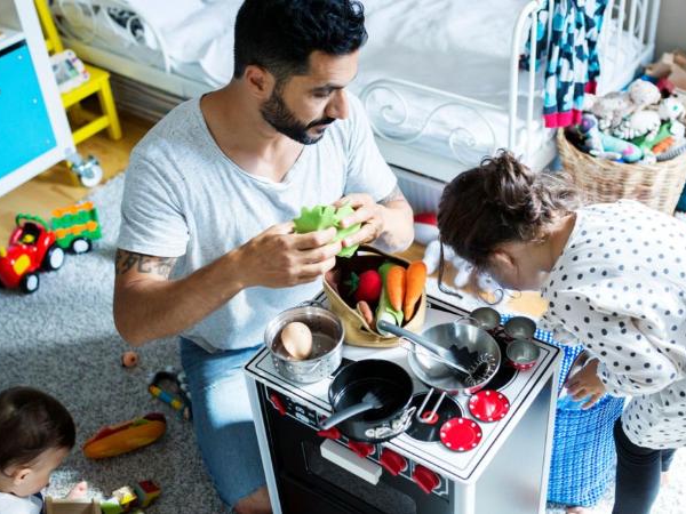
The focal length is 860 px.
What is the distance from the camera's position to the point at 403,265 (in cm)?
139

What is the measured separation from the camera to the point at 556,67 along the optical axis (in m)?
2.15

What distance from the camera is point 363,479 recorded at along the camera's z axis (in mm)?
1369

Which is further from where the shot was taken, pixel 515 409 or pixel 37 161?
pixel 37 161

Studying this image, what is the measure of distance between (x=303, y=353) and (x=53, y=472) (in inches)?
35.0

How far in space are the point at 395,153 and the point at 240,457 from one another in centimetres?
100

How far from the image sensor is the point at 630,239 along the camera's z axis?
4.00ft

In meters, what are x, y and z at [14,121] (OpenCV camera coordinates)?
(-0.97, -0.40, 2.57)

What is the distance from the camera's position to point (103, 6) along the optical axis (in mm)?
2732

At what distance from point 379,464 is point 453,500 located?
0.12 metres

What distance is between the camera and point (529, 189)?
125cm

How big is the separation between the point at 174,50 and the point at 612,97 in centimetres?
133

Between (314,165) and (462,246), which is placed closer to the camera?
(462,246)

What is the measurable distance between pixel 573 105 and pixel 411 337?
1244 mm

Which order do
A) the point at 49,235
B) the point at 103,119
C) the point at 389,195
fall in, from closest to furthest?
the point at 389,195 < the point at 49,235 < the point at 103,119

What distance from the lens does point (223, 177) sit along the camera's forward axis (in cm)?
151

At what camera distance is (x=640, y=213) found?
1279 mm

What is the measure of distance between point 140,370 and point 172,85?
101cm

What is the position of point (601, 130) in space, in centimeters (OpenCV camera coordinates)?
(72, -35, 235)

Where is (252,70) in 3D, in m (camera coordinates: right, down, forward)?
(-0.15, -0.30, 1.39)

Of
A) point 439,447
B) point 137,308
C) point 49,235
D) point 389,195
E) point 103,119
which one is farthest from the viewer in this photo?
point 103,119

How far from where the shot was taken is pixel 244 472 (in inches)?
66.7

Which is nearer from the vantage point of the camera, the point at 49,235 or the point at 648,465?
the point at 648,465
